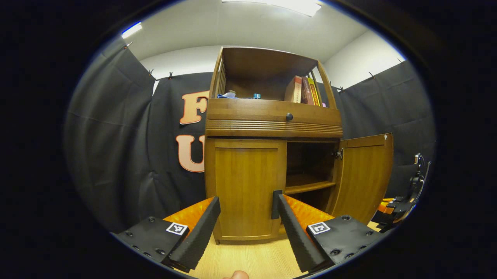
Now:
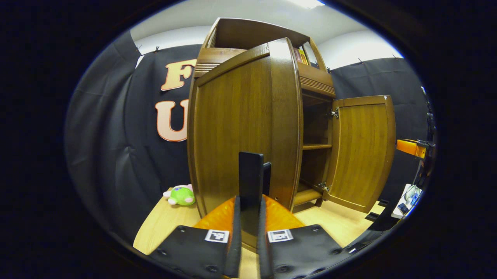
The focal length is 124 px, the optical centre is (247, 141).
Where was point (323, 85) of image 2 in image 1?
[329, 126]
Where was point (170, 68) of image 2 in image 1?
[186, 100]
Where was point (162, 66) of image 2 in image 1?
[178, 95]
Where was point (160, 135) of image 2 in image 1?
[182, 166]
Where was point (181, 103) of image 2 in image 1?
[200, 138]
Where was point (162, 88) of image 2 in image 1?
[181, 122]
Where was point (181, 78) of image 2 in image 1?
[198, 112]
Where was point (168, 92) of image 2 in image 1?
[187, 125]
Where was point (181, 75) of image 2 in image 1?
[197, 108]
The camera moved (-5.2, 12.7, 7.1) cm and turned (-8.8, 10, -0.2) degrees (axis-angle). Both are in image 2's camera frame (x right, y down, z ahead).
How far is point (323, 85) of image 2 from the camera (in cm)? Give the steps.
Match in image 1: (329, 126)
Lens distortion: too large to triangulate
Estimated depth ≈ 39.5 cm
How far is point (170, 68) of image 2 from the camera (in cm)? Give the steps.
Match in image 1: (186, 100)
Lens distortion: too large to triangulate
Estimated depth ≈ 65.9 cm
